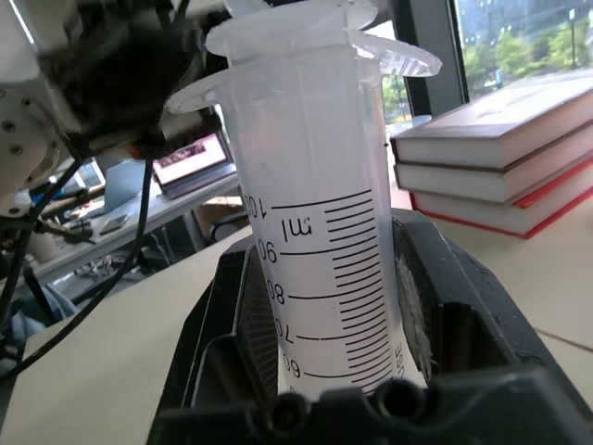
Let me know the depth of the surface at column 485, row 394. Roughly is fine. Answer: That's 5 centimetres.
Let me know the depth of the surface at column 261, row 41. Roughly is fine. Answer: That's 7 centimetres.
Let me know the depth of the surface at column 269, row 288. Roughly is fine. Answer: That's 8 centimetres.
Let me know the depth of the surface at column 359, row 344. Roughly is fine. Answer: That's 8 centimetres.
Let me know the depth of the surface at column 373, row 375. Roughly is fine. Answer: That's 9 centimetres.
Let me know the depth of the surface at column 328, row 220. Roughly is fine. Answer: That's 7 centimetres.
